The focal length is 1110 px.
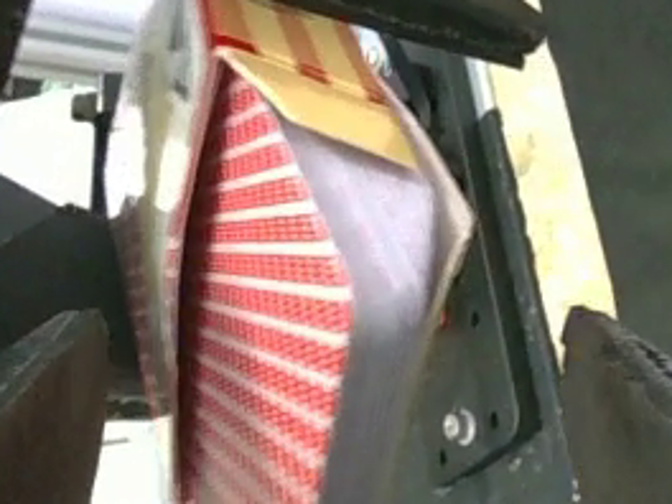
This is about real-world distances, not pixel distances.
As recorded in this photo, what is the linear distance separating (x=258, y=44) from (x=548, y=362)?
0.298 metres

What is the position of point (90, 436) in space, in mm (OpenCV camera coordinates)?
(-31, 23, 140)

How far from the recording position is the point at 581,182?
386 millimetres

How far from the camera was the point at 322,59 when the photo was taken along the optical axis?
0.390 feet

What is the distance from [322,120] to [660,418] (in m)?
0.042

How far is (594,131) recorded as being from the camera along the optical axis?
38.1 cm

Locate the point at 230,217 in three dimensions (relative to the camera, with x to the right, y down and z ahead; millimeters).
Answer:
(-11, -4, 113)

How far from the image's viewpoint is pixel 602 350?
4.98 inches

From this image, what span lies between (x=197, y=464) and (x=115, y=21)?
0.688 meters

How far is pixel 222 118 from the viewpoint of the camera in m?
0.117

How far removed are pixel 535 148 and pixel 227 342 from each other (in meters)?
0.320

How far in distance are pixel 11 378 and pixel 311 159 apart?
4.1 centimetres

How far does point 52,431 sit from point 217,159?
0.113ft

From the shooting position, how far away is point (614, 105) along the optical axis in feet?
1.220

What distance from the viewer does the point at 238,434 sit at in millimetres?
109

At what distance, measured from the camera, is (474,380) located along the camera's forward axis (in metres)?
0.423

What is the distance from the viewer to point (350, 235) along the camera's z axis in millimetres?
88

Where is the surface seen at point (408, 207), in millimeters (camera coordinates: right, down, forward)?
(6, -4, 94)
